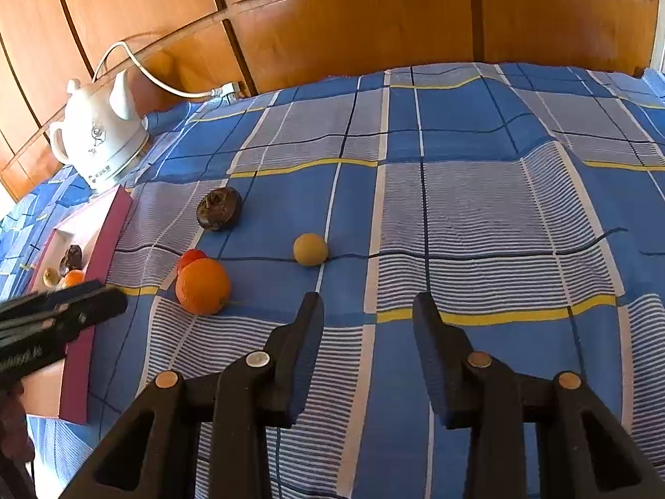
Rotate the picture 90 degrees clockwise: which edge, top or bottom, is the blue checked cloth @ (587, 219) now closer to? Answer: bottom
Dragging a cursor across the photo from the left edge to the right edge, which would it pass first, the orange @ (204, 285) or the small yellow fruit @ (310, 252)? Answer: the orange
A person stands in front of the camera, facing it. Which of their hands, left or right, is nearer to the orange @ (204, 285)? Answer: right
